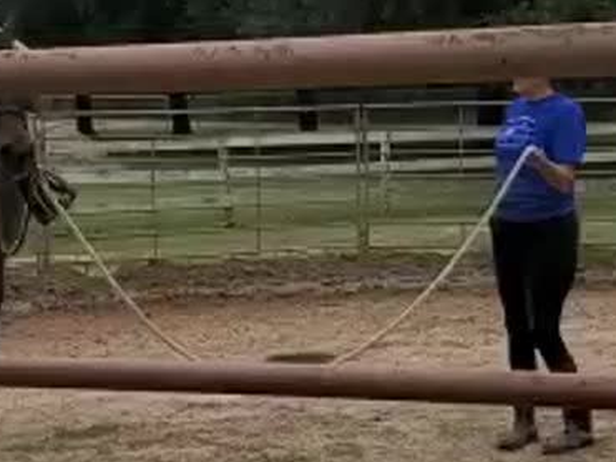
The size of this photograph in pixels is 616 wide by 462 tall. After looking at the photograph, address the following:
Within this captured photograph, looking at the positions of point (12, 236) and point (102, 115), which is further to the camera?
point (102, 115)

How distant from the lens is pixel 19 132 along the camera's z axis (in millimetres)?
6091

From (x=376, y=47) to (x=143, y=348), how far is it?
8.47 metres

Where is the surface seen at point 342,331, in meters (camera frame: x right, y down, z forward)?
(0.23, 0.67, 11.00)

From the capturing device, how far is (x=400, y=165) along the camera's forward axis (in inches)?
725

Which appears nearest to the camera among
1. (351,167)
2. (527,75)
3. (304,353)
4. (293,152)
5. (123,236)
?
(527,75)

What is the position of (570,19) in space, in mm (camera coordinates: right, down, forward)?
(4027, -3249, 25395)

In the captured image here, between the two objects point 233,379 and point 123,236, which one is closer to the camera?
point 233,379

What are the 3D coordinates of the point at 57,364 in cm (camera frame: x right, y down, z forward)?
(-40, 21, 266)

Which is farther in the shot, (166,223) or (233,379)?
(166,223)

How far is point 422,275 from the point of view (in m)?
13.4

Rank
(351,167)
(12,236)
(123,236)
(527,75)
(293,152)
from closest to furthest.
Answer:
1. (527,75)
2. (12,236)
3. (123,236)
4. (351,167)
5. (293,152)

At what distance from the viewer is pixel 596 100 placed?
17201 millimetres

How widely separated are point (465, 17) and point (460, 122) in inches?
343

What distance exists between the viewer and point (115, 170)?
1850 cm

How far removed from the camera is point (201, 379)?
8.42 feet

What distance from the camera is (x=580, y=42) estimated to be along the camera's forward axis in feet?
7.15

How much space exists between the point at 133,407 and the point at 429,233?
7.94 m

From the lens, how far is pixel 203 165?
1993 centimetres

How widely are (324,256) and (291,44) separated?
11.9 meters

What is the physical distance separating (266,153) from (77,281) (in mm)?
10104

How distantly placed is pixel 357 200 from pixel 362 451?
27.1ft

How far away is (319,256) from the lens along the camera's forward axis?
14237 mm
